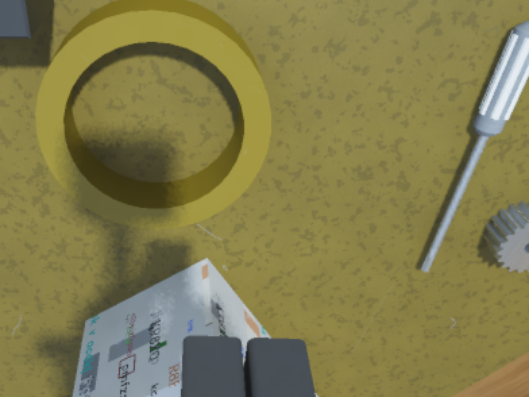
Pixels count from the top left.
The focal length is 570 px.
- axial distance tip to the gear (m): 0.166
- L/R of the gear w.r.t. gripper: right
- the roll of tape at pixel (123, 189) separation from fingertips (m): 0.178
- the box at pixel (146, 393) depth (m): 0.260
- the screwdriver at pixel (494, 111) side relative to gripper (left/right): right
